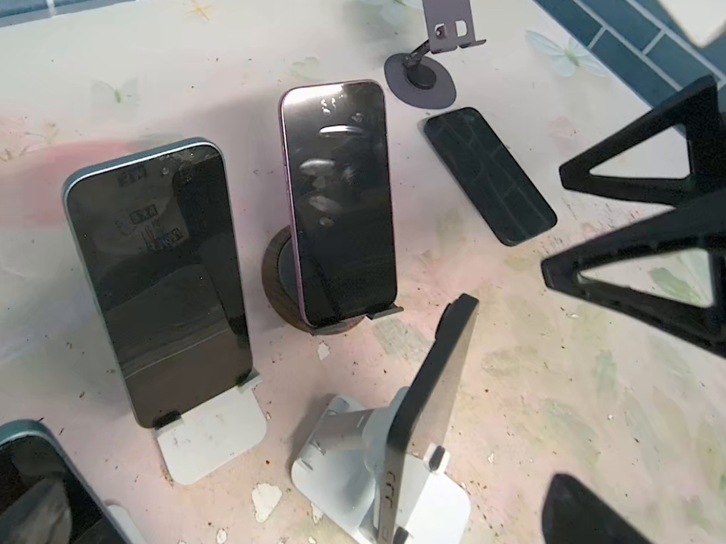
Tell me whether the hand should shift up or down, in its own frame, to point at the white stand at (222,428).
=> Down.
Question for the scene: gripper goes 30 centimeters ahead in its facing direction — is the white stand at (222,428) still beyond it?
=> No.
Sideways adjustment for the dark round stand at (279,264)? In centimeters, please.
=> 1.9 centimeters to the left.
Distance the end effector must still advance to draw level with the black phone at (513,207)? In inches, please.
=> 13.7 inches.
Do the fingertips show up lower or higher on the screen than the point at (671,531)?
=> Higher.
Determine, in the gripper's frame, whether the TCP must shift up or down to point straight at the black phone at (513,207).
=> Down.
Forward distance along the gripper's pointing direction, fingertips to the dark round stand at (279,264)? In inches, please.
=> 10.0 inches.
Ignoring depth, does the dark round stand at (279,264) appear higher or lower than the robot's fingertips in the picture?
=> Higher.
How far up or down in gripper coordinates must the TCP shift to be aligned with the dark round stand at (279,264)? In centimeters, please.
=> 11.6 centimeters down.
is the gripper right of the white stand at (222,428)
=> Yes.
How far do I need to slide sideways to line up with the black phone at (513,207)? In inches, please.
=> 7.9 inches to the right.
